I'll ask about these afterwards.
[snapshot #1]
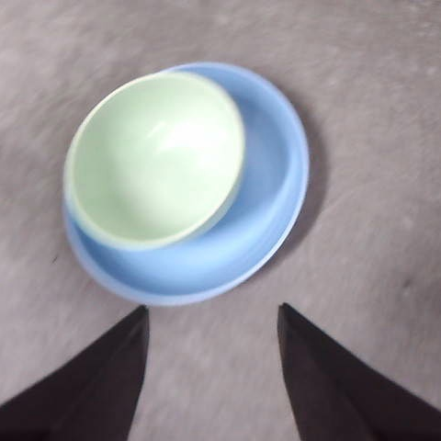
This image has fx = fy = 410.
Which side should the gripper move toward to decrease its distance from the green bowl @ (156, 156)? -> Left.
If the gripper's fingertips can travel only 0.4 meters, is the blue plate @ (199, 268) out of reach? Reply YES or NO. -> NO.
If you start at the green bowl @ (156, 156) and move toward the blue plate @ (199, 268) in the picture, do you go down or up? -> Down.
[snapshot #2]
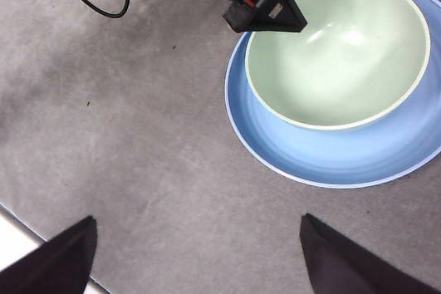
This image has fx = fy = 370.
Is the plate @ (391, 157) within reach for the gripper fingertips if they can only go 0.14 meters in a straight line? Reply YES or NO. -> NO.
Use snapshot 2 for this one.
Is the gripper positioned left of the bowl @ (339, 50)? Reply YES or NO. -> YES.
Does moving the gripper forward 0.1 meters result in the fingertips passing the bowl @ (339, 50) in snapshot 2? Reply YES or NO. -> NO.
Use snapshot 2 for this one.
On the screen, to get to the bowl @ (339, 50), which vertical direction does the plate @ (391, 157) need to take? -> Up.
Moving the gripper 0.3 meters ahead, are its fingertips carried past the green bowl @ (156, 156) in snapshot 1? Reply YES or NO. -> YES.
